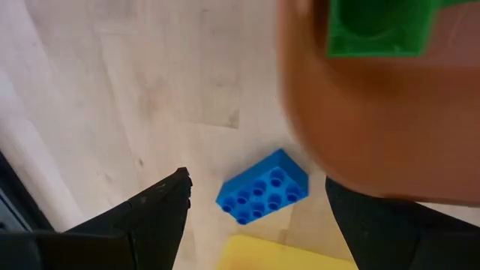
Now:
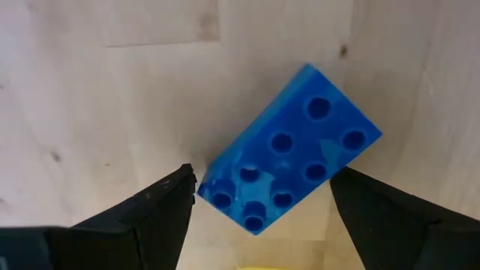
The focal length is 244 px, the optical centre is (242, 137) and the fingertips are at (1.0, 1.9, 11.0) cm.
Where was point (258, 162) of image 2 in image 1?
[245, 197]
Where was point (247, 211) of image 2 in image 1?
[239, 215]
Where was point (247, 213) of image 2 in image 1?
[240, 216]
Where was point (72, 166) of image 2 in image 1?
[149, 168]
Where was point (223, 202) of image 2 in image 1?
[228, 209]
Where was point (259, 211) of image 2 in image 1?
[246, 216]
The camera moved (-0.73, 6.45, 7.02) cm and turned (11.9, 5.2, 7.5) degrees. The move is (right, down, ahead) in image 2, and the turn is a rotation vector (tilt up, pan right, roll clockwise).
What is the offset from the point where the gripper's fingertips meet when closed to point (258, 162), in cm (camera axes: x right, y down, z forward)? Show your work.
Match in image 1: (245, 197)
Lens distortion: small
Without the rotation = (245, 197) rotated by (-11.9, -5.2, -7.5) degrees = (234, 255)
Shift in y = 255 − 162 = 93 px
Pixels from centre = 255 − 137 = 118 px
Depth = (focal length × move down − pixels from centre × move ahead) ÷ shift = (244 × 6.45 − 118 × 7.02) ÷ 93 = (1573.8 − 828.36) ÷ 93 = 745.44 ÷ 93 = 8.0 cm
Right of the camera = (x − centre x) × depth ÷ focal length = (258 − 242) × 8.0 ÷ 244 = 0.5 cm
Down from the camera = (y − centre y) × depth ÷ focal length = (162 − 137) × 8.0 ÷ 244 = 0.8 cm
From the fingertips = (right, down, depth) − fingertips = (0.5, 0.8, 8.0) − (1.0, 1.9, 11.0) = (-0.5, -1.1, -3.0) cm
Would closing now pinch that exact spot? no
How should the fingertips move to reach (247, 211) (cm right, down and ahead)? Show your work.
Match in image 1: (239, 215)
Lens distortion: small
Without the rotation = (239, 215) rotated by (-11.9, -5.2, -7.5) degrees = (230, 277)
Shift in y = 277 − 211 = 66 px
Pixels from centre = 277 − 137 = 140 px
Depth = (focal length × move down − pixels from centre × move ahead) ÷ shift = (244 × 6.45 − 140 × 7.02) ÷ 66 = (1573.8 − 982.8) ÷ 66 = 591 ÷ 66 = 9.0 cm
Right of the camera = (x − centre x) × depth ÷ focal length = (247 − 242) × 9.0 ÷ 244 = 0.2 cm
Down from the camera = (y − centre y) × depth ÷ focal length = (211 − 137) × 9.0 ÷ 244 = 2.7 cm
From the fingertips = (right, down, depth) − fingertips = (0.2, 2.7, 9.0) − (1.0, 1.9, 11.0) = (-0.8, 0.8, -2.0) cm
Would closing now pinch that exact spot? yes
